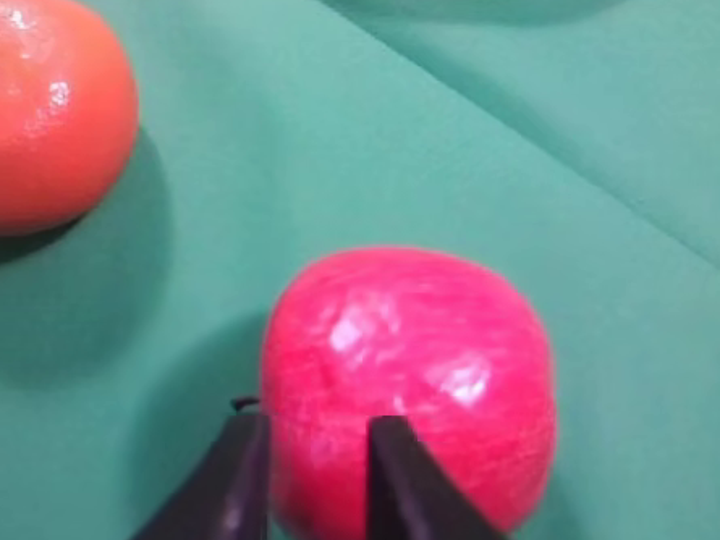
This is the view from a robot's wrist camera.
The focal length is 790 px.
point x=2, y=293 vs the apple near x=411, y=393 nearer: apple near x=411, y=393
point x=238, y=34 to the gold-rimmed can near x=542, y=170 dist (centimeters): not in view
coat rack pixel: can't see any coat rack
